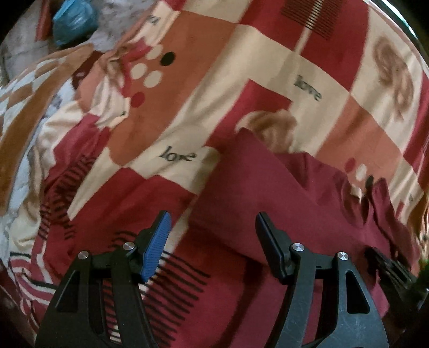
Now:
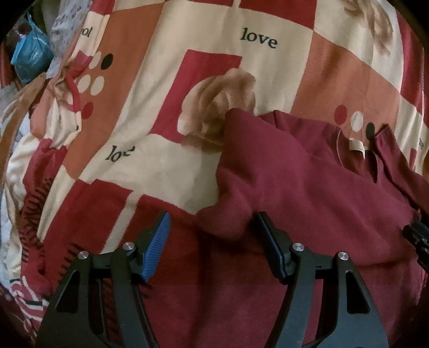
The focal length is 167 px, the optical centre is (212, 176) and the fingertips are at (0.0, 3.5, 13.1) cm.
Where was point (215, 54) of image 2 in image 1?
[271, 91]
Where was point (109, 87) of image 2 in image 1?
[166, 85]
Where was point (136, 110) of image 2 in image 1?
[193, 119]
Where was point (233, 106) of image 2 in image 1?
[276, 142]
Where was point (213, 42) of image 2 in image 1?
[271, 79]
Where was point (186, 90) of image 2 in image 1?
[240, 116]
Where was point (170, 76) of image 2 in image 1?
[229, 98]
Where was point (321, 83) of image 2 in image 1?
[342, 138]
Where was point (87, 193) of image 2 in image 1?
[136, 184]
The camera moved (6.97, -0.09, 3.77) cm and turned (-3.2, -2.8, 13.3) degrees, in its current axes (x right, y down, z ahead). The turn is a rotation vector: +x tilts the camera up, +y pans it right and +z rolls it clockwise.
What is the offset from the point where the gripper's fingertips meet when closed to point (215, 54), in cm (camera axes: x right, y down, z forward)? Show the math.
Match in image 1: (271, 91)
Lens distortion: too large to triangulate
Estimated depth ≈ 19.3 cm
Right of the camera ≈ 0.5 cm
Down from the camera ≈ -17.5 cm
From the fingertips = (right, down, depth) − fingertips = (0.5, -17.5, 19.3) − (0.0, 3.5, 13.1) = (0.5, -21.0, 6.2) cm
Would closing now pinch that exact spot? no
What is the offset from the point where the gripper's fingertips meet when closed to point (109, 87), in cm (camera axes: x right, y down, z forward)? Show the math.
Match in image 1: (166, 85)
Lens distortion: too large to triangulate
Estimated depth ≈ 21.2 cm
Right of the camera ≈ -17.4 cm
Down from the camera ≈ -15.0 cm
From the fingertips = (right, down, depth) − fingertips = (-17.4, -15.0, 21.2) − (0.0, 3.5, 13.1) = (-17.4, -18.5, 8.1) cm
Would closing now pinch that exact spot? no
